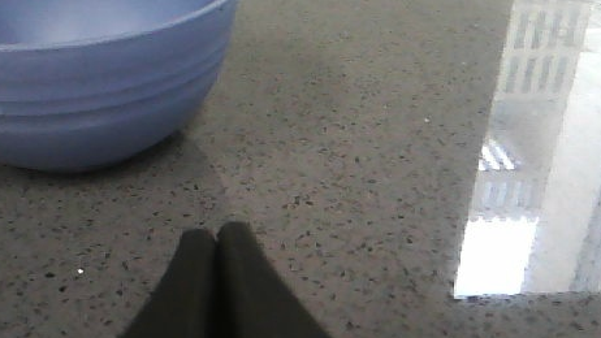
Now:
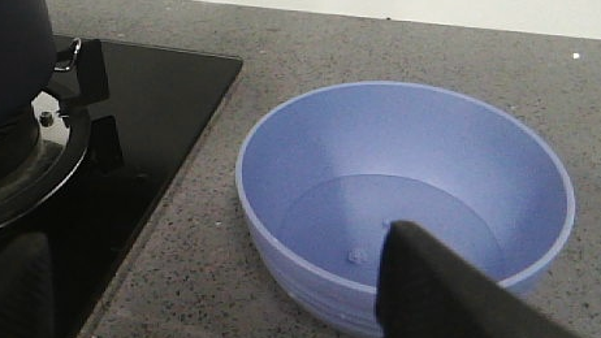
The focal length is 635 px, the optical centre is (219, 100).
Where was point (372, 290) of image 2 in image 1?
[19, 45]
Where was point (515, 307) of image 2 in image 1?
on the gripper
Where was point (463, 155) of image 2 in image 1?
[153, 6]
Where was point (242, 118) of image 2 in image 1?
out of view
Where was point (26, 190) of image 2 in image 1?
out of view
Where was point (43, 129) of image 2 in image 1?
out of view
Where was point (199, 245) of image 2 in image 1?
out of view
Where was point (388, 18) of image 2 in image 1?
out of view
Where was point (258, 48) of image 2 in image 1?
out of view
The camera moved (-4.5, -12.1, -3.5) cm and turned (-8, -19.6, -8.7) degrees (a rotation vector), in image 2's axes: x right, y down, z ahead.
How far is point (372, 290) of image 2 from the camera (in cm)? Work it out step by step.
In image 1: (19, 45)
Lens distortion: small
Corrected for the turn = (19, 45) rotated by (8, 19.6, 8.7) degrees = (257, -55)
Disparity in y = -55 - 290 = -345 px
Pixels from centre = -55 - 100 = -155 px
Depth = (focal length * move down - pixels from centre * move ahead) / disparity = (635 * (-12.1) - (-155) * (-3.5)) / (-345) = (-7683.5 - 542.5) / (-345) = -8226 / (-345) = 23.8 cm
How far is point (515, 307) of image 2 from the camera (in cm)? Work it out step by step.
In image 1: it moves with the camera, so can't triangulate
Estimated depth ≈ 8.4 cm
